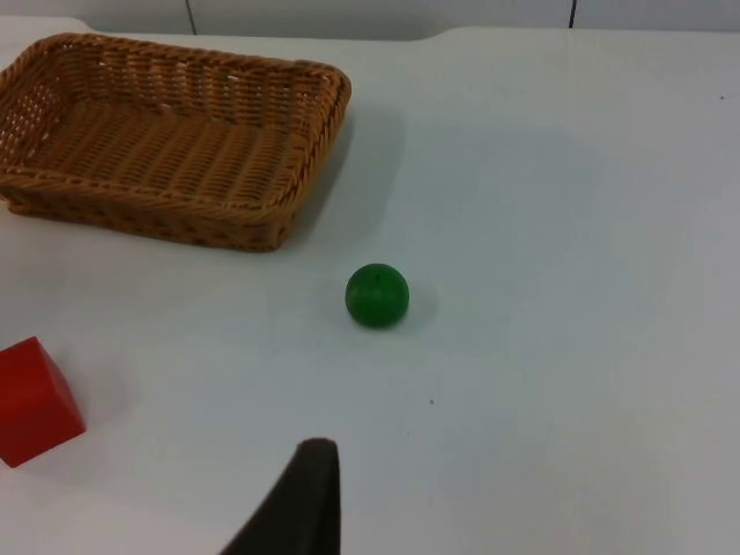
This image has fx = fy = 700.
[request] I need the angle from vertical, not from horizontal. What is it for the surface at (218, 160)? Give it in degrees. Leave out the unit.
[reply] 89
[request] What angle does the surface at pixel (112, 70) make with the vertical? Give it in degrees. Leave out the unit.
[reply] 19
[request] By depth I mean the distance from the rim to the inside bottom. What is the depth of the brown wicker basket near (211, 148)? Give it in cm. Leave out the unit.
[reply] 4.9
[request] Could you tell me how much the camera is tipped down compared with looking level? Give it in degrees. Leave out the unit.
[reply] 48
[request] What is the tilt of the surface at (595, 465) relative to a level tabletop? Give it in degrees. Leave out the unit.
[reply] 0
